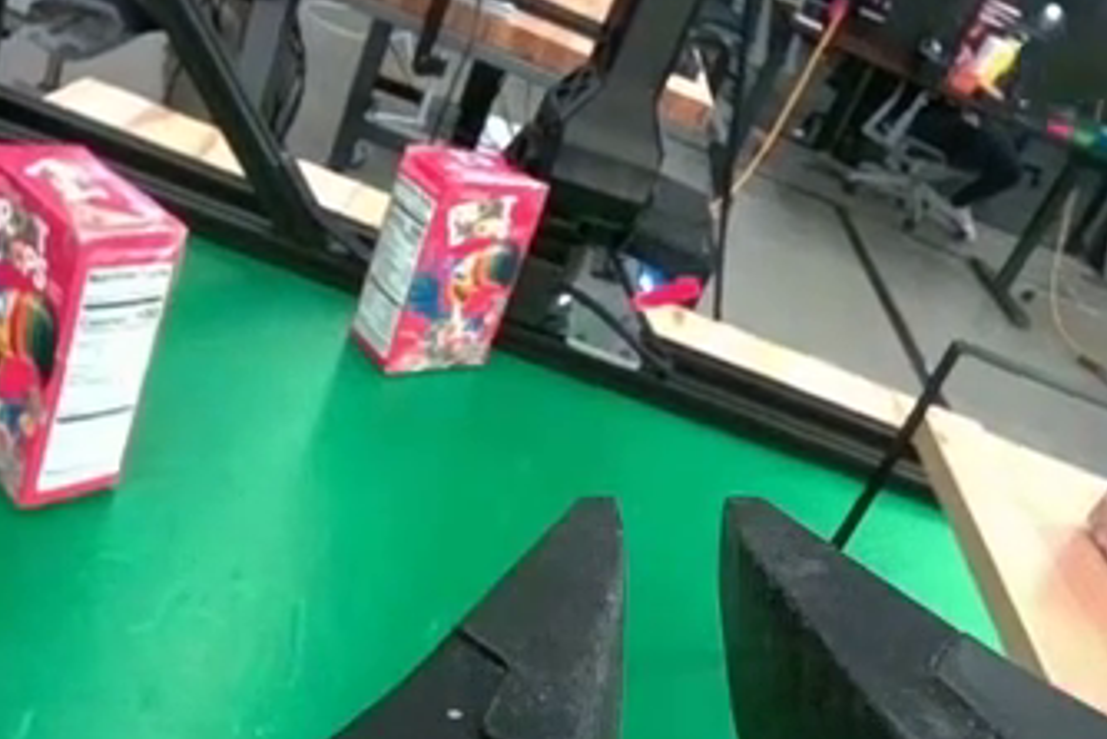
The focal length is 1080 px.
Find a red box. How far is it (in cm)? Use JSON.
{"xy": [71, 246], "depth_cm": 37.2}
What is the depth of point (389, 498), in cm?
51.1
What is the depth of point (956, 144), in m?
4.383
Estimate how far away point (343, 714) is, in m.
0.392
